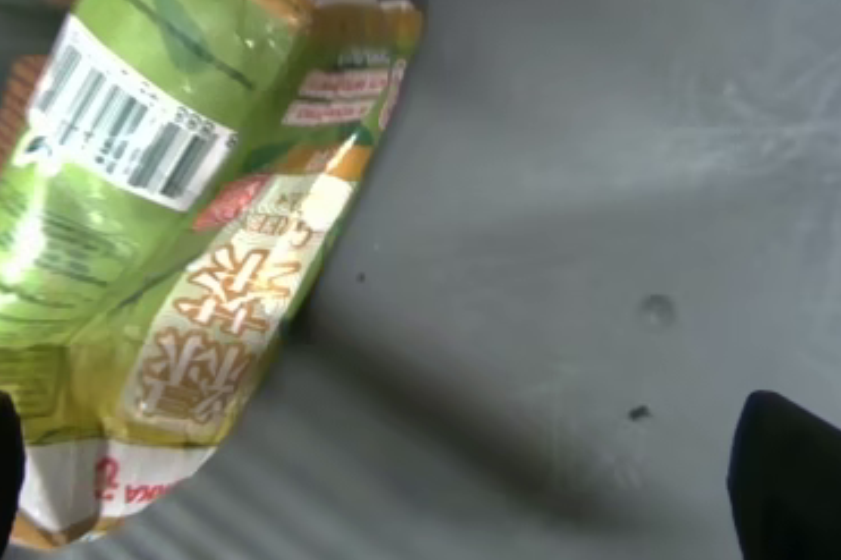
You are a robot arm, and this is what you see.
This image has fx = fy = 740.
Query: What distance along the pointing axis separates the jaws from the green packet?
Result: Roughly 41 mm.
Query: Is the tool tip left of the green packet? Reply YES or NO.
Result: NO.
